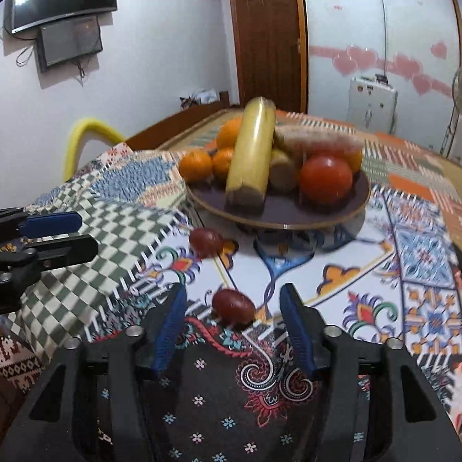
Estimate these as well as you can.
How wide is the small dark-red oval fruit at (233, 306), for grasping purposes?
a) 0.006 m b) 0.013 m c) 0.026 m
c)

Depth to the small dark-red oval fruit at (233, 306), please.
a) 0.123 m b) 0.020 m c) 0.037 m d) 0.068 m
a)

